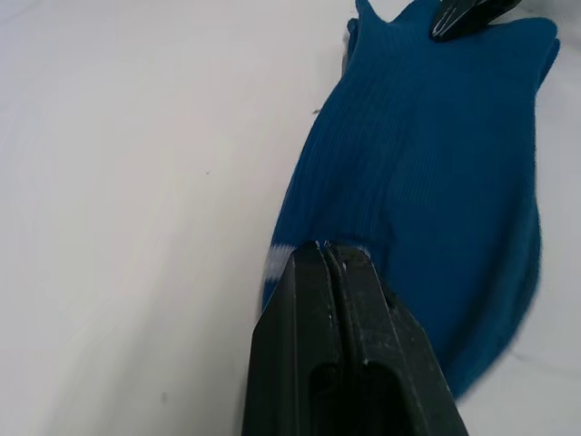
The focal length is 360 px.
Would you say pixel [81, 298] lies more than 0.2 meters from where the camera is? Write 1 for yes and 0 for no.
0
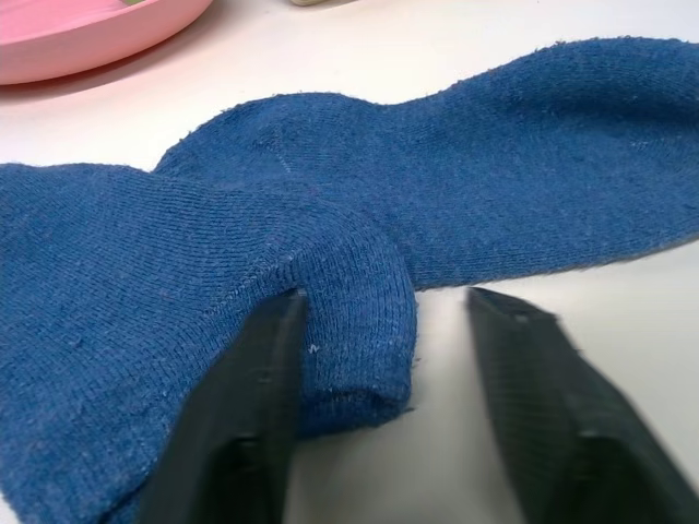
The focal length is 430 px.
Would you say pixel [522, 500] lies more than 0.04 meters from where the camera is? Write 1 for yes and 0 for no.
1
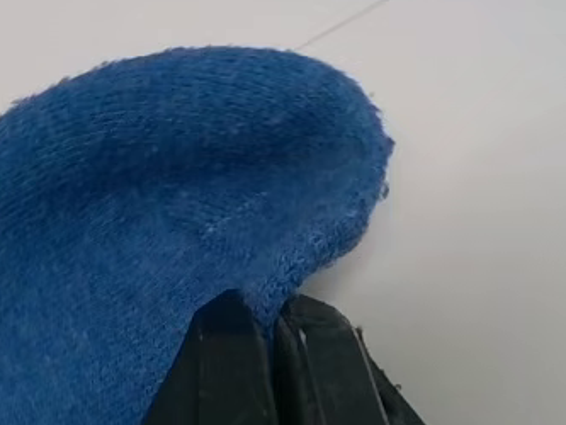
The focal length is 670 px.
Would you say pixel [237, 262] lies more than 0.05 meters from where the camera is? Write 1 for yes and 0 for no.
1
